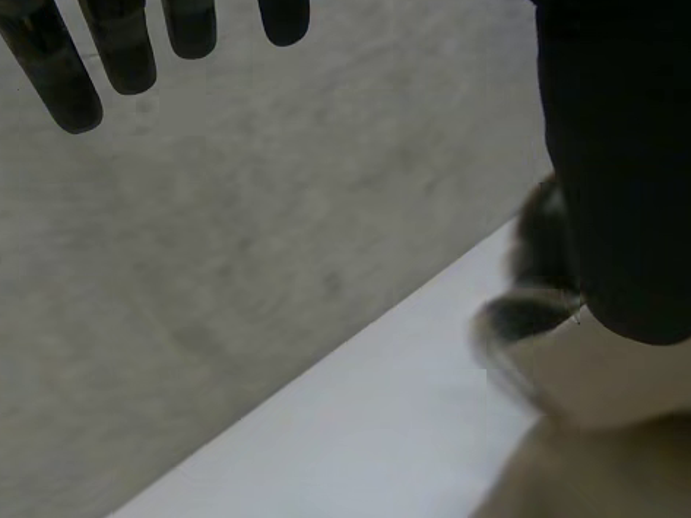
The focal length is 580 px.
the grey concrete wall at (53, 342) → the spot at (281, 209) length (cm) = 29.0
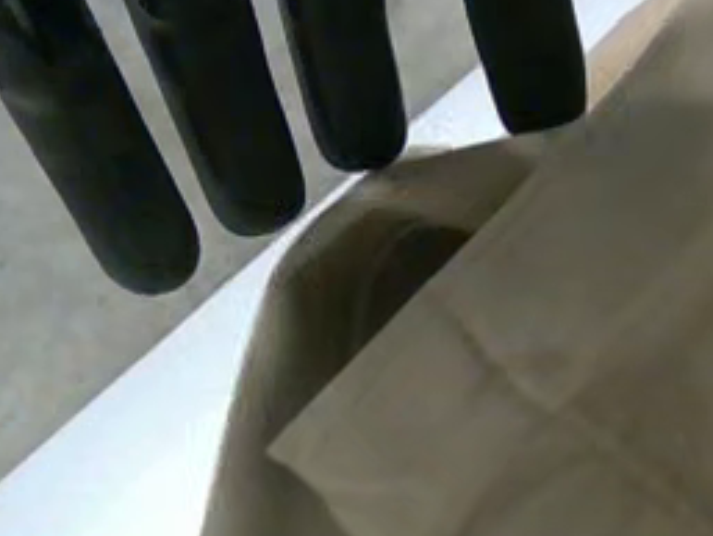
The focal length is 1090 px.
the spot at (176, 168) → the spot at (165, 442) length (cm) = 21.7
